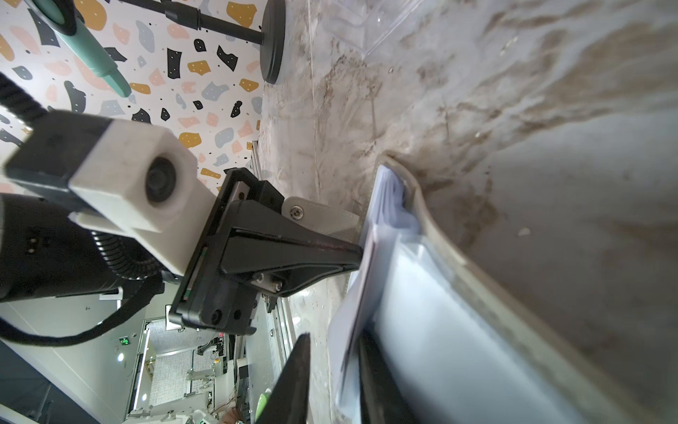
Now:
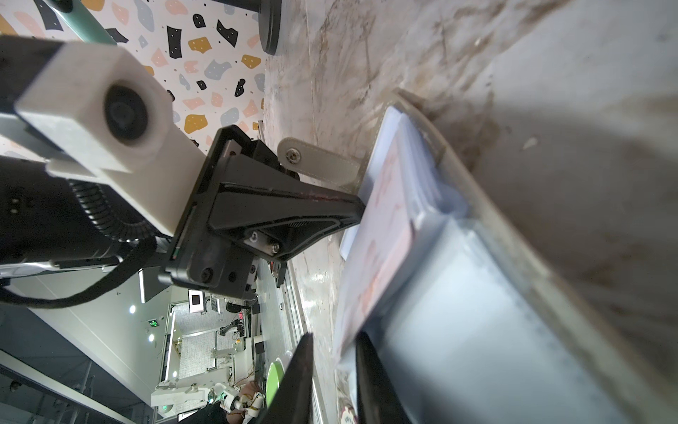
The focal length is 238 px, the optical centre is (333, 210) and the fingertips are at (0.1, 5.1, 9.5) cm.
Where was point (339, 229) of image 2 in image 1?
[340, 273]
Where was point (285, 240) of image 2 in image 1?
[288, 278]
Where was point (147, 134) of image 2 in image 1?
[174, 195]
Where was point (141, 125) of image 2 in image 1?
[170, 187]
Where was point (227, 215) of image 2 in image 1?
[238, 260]
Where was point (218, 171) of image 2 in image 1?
[229, 214]
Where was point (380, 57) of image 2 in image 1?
[386, 120]
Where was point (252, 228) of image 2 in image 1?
[261, 271]
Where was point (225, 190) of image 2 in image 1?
[236, 234]
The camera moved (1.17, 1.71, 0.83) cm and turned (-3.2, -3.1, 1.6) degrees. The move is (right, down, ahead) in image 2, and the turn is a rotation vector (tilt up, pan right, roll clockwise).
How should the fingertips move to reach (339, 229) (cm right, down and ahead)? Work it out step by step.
Match in image 1: (340, 273)
Lens distortion: small, but non-square pixels can throw off triangulation
Estimated depth ≈ 13.8 cm
Right of the camera = (x − centre x) × depth / focal length = (339 − 333) × 13.8 / 238 = 0.3 cm
Down from the camera = (y − centre y) × depth / focal length = (229 − 210) × 13.8 / 238 = 1.1 cm
From the fingertips = (right, down, depth) − fingertips = (0.3, 1.1, 13.8) − (0.1, 5.1, 9.5) = (0.2, -4.0, 4.3) cm
If I closed now, would that point be between the fingertips? no
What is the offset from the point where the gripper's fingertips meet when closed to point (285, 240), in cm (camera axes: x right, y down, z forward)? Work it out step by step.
Match in image 1: (288, 278)
Lens distortion: small, but non-square pixels can throw off triangulation
Estimated depth ≈ 15.7 cm
Right of the camera ≈ -3.2 cm
Down from the camera ≈ 1.8 cm
From the fingertips = (right, down, depth) − fingertips = (-3.2, 1.8, 15.7) − (0.1, 5.1, 9.5) = (-3.3, -3.3, 6.2) cm
If I closed now, would that point be between the fingertips? no
